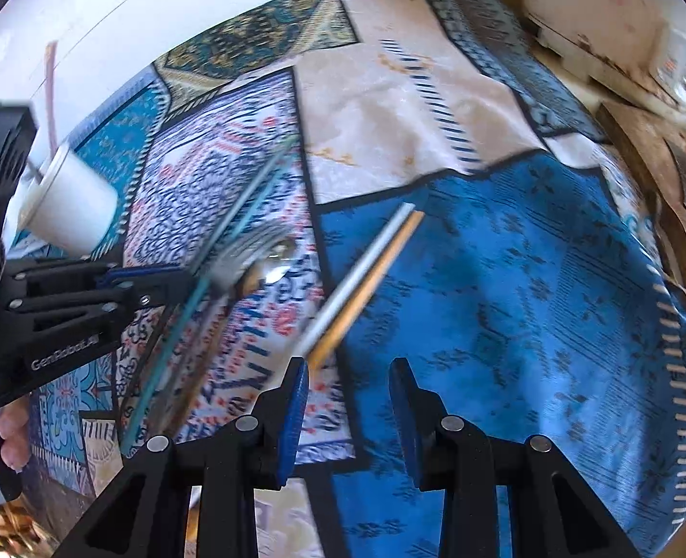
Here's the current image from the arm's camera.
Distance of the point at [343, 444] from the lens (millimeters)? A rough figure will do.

123 mm

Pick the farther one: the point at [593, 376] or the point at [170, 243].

The point at [170, 243]

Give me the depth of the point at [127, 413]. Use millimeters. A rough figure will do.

151 mm

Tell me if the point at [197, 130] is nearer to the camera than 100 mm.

Nope

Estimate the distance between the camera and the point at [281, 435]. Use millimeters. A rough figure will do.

73 mm

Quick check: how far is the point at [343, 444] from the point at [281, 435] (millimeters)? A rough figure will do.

62 mm

